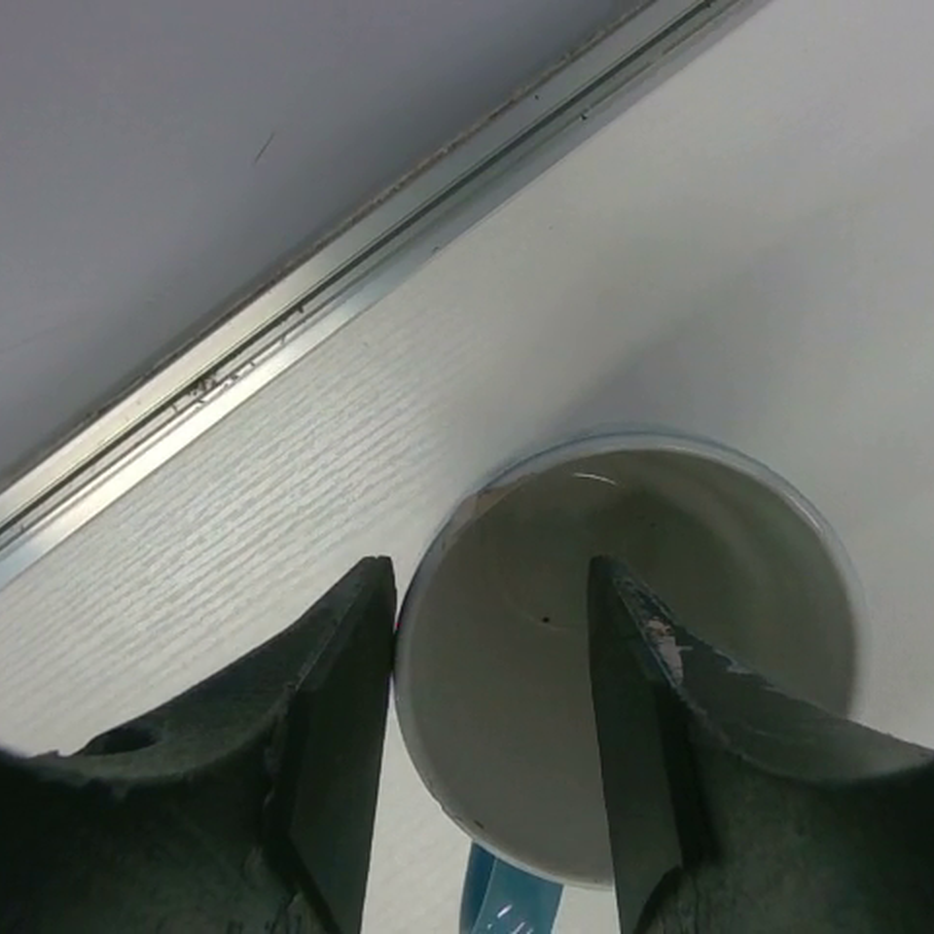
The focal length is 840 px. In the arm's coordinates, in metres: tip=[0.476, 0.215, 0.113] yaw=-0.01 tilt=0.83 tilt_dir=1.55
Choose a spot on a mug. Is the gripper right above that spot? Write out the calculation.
Mug: pixel (508, 728)
Spot straight below the gripper: (489, 515)
Offset right in the picture: about 0.004 m
Offset up in the picture: about -0.036 m
Picture right, in the arm's axes = (cos(yaw), sin(yaw)) = (cos(-0.01), sin(-0.01)) = (1.000, -0.010)
Picture up, in the arm's axes = (-sin(yaw), cos(yaw)) = (0.010, 1.000)
Move = offset right * picture right + offset up * picture up = 0.004 * (1.000, -0.010) + (-0.036) * (0.010, 1.000) = (0.004, -0.036) m
Goal = tip + move = (0.476, 0.215) + (0.004, -0.036) = (0.480, 0.179) m
Length of the move = sqrt(0.004^2 + (-0.036)^2) = 0.036 m
Lined up (within 0.02 m)? 0.036 >= 0.02, so no
